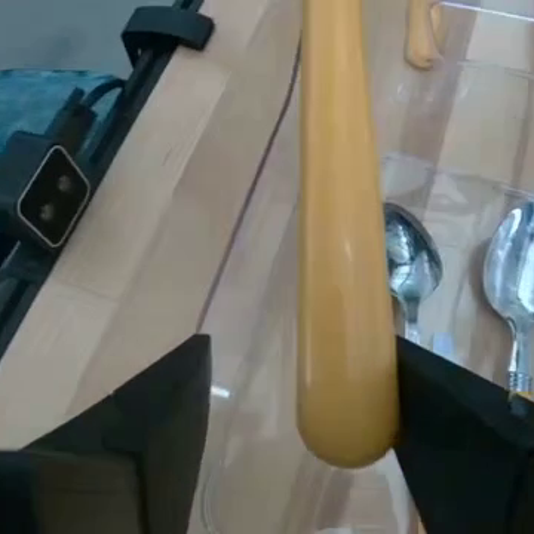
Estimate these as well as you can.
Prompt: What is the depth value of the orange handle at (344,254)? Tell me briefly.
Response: The orange handle at (344,254) sits 9.3 centimetres from the camera.

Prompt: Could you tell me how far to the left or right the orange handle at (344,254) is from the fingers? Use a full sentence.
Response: I need to move sideways to line up with the orange handle at (344,254), and the move is 0.8 centimetres right.

